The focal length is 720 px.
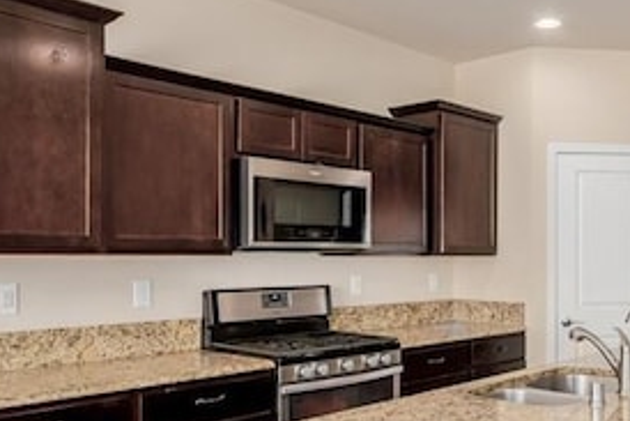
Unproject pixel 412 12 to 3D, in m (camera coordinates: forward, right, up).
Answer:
(4.18, 0.58, 1.13)

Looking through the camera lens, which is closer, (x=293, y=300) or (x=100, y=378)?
(x=100, y=378)

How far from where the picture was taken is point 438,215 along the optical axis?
4.45 m

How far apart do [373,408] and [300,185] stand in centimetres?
186

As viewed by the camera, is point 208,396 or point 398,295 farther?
point 398,295

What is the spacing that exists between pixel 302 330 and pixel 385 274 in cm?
79

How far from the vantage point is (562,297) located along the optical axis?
14.9 feet

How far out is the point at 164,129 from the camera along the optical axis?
3355 millimetres

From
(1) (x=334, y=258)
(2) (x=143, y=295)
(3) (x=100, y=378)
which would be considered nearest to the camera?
(3) (x=100, y=378)

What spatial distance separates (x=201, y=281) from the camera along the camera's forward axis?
376 centimetres

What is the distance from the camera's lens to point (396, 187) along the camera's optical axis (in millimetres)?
4302

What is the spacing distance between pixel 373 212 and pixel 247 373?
140 centimetres

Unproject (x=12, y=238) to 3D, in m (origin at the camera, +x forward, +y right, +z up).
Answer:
(2.85, -1.03, -0.11)

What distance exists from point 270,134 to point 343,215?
1.94 feet

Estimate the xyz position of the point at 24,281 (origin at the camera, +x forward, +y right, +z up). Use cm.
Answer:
(323, -114, -30)

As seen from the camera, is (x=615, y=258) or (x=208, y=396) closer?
(x=208, y=396)

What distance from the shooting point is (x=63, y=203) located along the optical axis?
296 cm

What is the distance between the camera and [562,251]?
15.0 ft

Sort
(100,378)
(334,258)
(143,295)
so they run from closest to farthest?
(100,378), (143,295), (334,258)

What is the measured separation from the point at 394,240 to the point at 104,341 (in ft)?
5.49

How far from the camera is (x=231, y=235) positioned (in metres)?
3.54

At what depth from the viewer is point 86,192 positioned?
9.88ft

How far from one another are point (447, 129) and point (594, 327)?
5.38 ft
